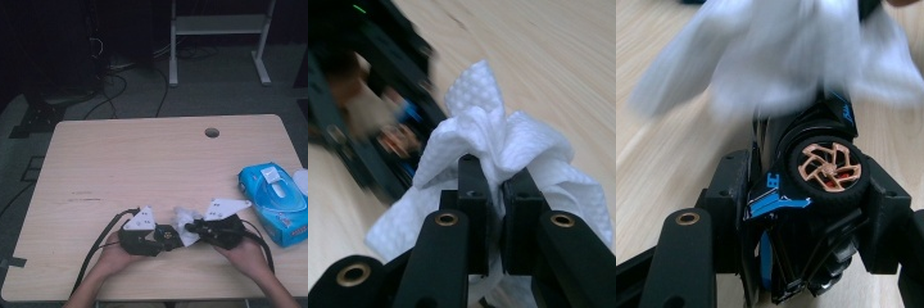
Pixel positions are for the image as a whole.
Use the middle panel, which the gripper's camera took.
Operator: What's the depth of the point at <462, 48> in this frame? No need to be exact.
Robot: 12 inches
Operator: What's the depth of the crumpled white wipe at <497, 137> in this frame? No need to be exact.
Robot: 4 inches
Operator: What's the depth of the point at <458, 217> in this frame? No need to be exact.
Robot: 3 inches
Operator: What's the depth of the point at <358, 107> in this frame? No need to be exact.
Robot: 9 inches
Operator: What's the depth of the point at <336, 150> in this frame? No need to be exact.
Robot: 5 inches
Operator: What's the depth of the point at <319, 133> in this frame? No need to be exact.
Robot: 5 inches
